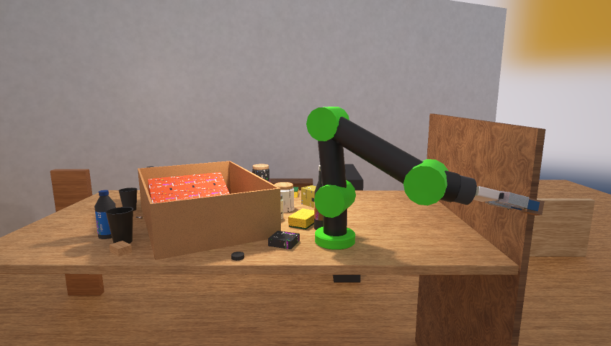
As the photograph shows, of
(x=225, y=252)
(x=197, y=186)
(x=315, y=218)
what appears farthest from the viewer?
(x=197, y=186)

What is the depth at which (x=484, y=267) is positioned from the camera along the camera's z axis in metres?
1.04

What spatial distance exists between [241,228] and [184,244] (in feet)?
0.59

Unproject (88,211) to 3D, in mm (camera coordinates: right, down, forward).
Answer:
(-904, 160, 1544)

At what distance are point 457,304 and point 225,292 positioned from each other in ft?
5.34

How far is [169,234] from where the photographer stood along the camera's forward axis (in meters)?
1.09

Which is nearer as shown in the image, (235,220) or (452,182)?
(452,182)

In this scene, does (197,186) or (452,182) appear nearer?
(452,182)

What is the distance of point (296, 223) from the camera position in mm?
1338

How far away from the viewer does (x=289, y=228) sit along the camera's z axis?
1.34 m

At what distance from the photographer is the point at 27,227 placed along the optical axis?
4.456ft

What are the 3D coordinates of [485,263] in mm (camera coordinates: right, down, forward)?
(513, 258, 1058)

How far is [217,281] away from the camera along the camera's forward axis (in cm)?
272.6

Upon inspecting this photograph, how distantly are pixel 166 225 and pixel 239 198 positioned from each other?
0.23m

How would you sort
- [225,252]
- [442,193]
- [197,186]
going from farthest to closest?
[197,186] → [225,252] → [442,193]

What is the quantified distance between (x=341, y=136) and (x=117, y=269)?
2.441 feet

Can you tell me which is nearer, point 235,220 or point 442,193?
point 442,193

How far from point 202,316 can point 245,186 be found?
3.859 feet

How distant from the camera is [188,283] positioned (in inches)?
106.10

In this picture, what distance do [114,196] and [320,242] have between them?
114.8 cm

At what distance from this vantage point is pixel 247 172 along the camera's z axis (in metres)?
1.51

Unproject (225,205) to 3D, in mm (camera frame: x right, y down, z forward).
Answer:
(-249, 102, 1151)

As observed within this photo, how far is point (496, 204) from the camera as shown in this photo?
38.11 inches
